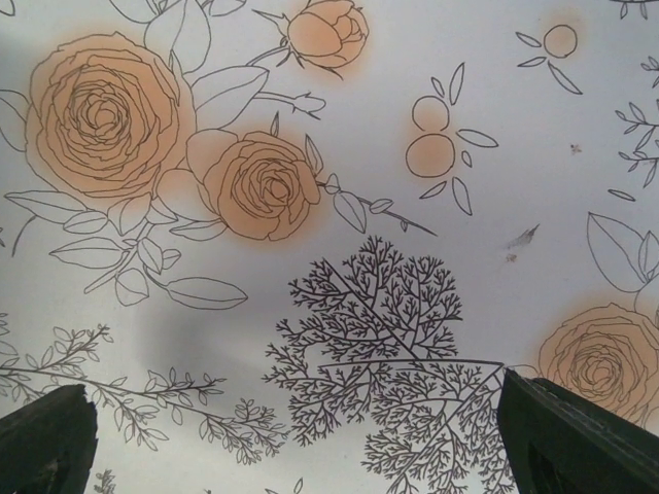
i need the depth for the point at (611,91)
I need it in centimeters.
11.7 centimeters.
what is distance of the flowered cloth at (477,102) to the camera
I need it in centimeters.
11.3 centimeters.
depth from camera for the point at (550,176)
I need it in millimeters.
118 millimeters.
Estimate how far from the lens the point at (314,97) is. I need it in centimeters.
10.8 centimeters.
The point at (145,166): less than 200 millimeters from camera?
Yes.
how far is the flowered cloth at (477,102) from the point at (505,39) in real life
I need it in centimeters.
1.6 centimeters.
